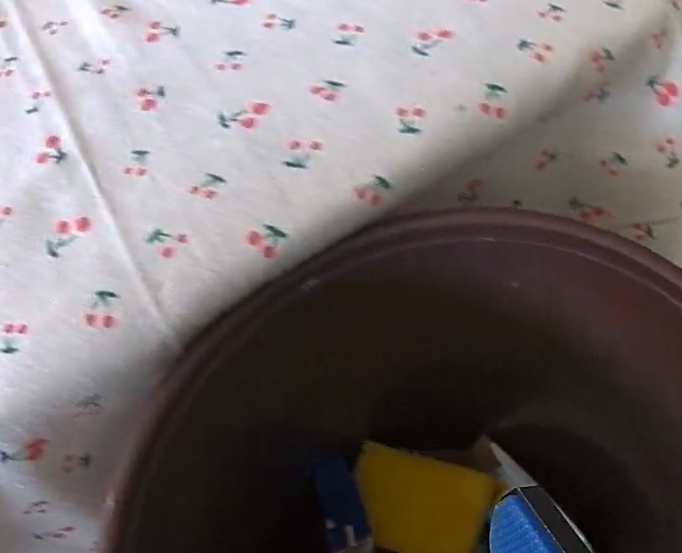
Figure out the depth difference between the spot at x=326, y=79 and the closer spot at x=239, y=260
Answer:
About 3.3 cm.
Not the pixel distance, the real one: how far is the spot at x=673, y=133 from the spot at x=326, y=79?
Answer:
About 17.0 cm.
Depth check: which is nearer the camera, the spot at x=579, y=243 or the spot at x=418, y=498?
Answer:
The spot at x=579, y=243.
The spot at x=673, y=133 is how far from the camera?
Answer:
About 28.6 cm.
Where along the depth axis is the spot at x=412, y=318, counting from the camera?
Answer:
About 28.3 cm.
